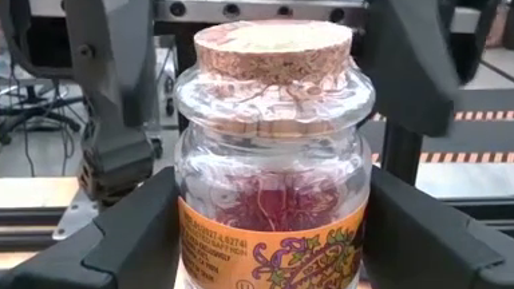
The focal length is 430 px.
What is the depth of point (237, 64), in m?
0.07
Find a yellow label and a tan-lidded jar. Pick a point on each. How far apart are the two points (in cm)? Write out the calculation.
Yellow label: at (275, 274), depth ≈ 7.9 cm
Tan-lidded jar: at (275, 92), depth ≈ 7.2 cm
Difference in the image plane ≈ 3.3 cm
Depth difference = 7.9 - 7.2 = 0.7 cm
Distance = √(difference in the image plane² + depth difference²) = √(3.3² + 0.7²) = 3.4 cm
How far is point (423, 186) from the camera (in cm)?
202.8
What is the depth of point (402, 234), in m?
0.08
